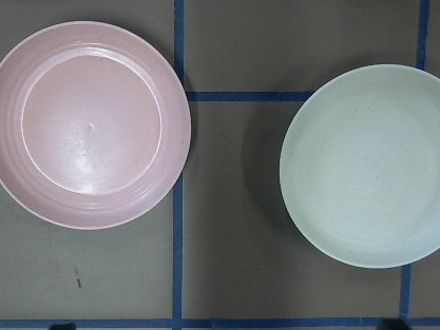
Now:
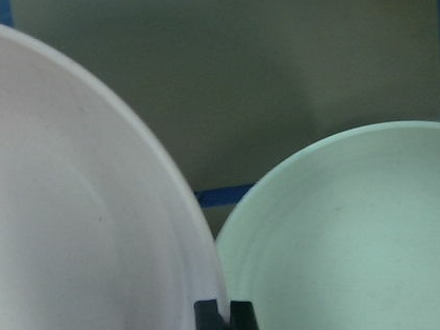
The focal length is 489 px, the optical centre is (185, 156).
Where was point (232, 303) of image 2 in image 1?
on the gripper
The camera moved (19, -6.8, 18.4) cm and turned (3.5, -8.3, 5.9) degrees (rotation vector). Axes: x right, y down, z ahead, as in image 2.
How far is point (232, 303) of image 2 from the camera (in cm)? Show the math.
In image 1: it moves with the camera, so can't triangulate
Depth ≈ 15.5 cm
